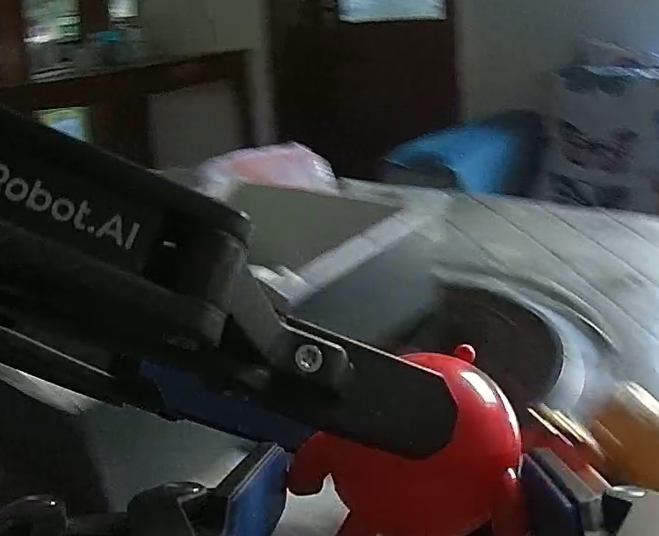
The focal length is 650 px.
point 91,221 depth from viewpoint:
8.8 centimetres
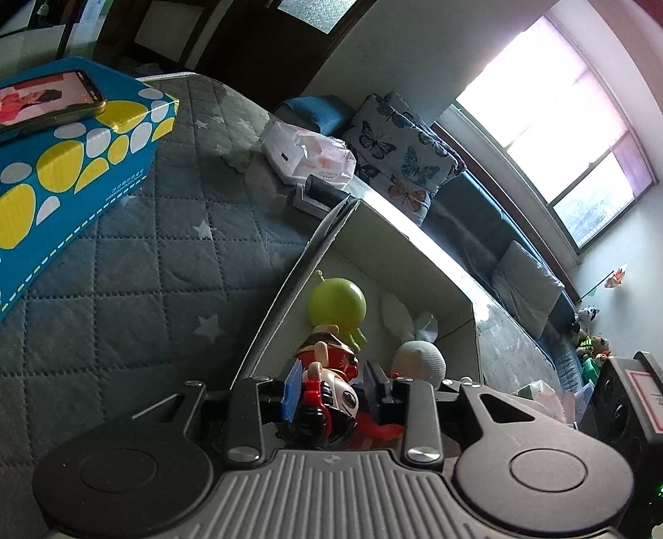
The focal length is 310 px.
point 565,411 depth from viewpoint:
40.0 centimetres
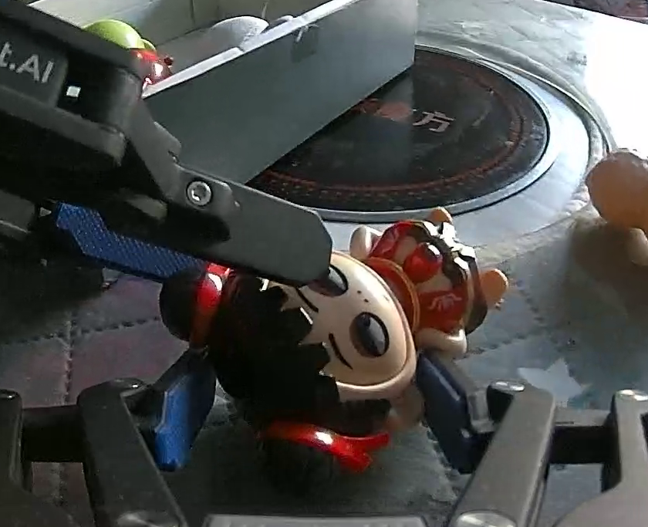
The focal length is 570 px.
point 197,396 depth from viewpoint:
11.2 centimetres
